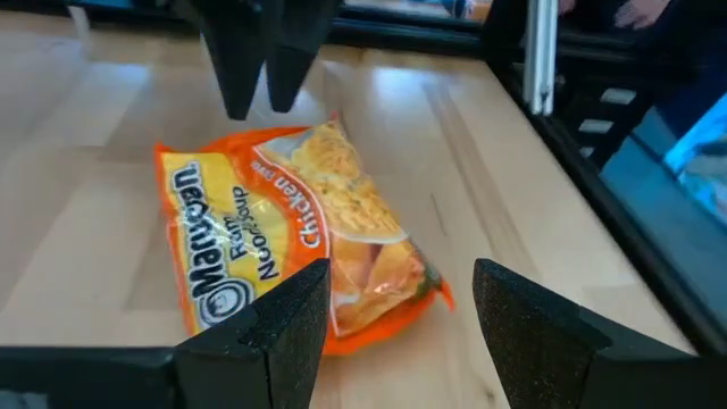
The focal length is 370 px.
the packet at x=295, y=239 left-right offset: Left: 43 millimeters.
camera depth of the packet at x=295, y=239: 171 millimeters.
